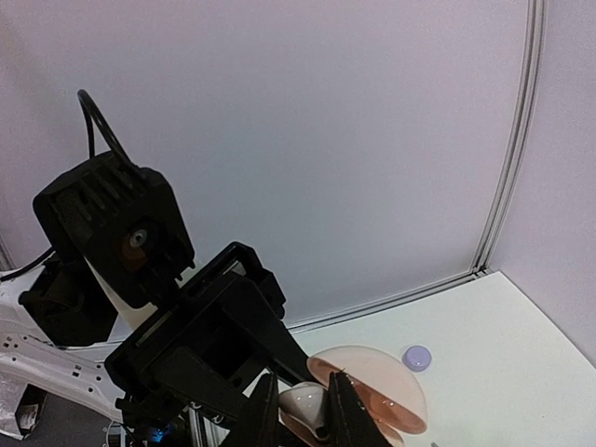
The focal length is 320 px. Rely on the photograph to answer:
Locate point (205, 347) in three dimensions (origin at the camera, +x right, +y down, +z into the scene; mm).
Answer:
(-45, 59, 139)

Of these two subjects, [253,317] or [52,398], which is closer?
[253,317]

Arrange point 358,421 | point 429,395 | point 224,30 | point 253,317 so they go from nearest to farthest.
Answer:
point 358,421
point 253,317
point 224,30
point 429,395

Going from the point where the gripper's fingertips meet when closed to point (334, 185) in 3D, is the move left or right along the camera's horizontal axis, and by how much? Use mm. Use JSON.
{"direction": "right", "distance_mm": 56}

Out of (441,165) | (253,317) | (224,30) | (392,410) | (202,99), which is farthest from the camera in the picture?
(441,165)

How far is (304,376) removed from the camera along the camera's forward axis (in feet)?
0.37

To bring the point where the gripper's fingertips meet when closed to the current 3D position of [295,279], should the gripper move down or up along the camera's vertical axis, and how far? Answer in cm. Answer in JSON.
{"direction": "down", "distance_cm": 5.3}

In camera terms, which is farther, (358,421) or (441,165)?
(441,165)

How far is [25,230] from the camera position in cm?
37.4

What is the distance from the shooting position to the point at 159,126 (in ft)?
1.25

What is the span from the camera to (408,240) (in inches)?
24.62

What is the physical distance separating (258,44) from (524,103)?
546 millimetres

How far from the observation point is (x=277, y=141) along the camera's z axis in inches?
17.42

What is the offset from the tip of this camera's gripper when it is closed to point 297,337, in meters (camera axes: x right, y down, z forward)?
(-0.005, 0.158, 0.466)

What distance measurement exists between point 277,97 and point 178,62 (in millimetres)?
141

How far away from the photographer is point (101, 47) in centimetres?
30.1

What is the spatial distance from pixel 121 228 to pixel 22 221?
473 mm

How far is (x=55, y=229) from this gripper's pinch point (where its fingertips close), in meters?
0.18

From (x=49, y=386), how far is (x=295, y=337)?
416 millimetres

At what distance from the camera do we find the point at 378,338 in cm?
55.0

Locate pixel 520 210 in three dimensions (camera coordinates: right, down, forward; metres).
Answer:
(0.508, -0.027, 0.610)

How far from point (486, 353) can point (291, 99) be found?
0.56m

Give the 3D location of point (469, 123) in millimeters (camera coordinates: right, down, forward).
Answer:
(323, -188, 524)

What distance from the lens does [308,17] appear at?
0.36 metres

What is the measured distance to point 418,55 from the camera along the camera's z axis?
0.43 metres

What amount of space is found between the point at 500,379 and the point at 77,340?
2.018ft

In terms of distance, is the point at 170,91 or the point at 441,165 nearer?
the point at 170,91
